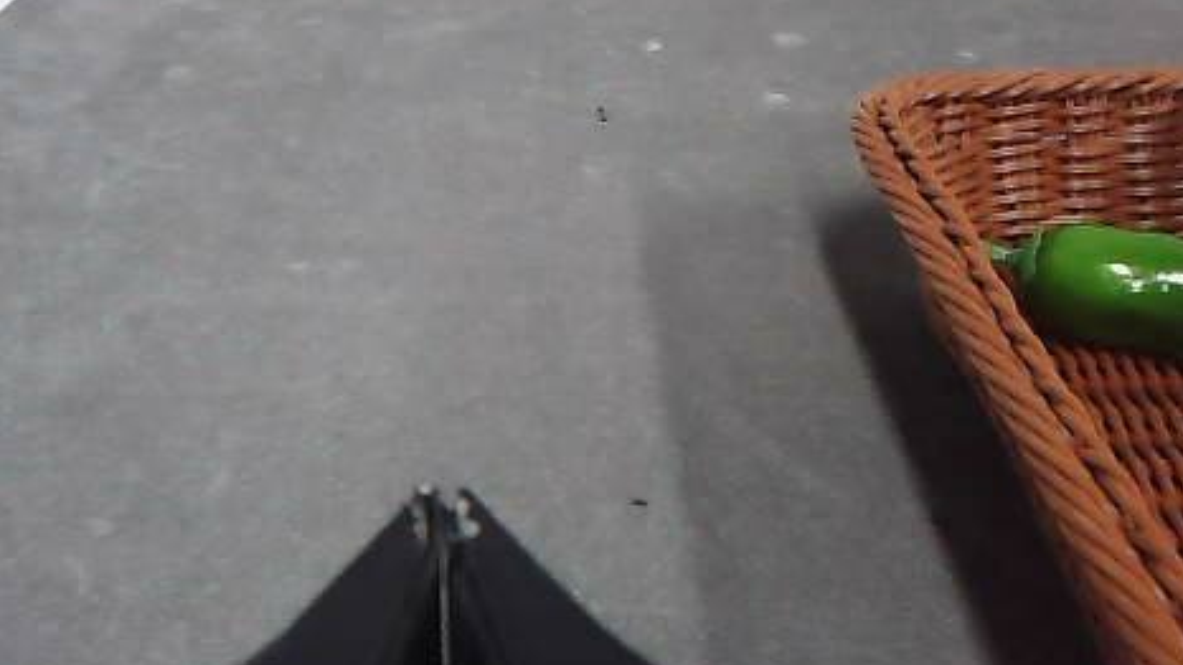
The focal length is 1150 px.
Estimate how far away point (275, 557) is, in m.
0.289
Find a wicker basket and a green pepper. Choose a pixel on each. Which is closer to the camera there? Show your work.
Wicker basket: at (958, 140), depth ≈ 35.8 cm
Green pepper: at (1097, 283), depth ≈ 30.7 cm
Comparison: 30.7 < 35.8
Closer to the camera: green pepper
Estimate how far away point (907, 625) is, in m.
0.260
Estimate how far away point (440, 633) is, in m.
0.116
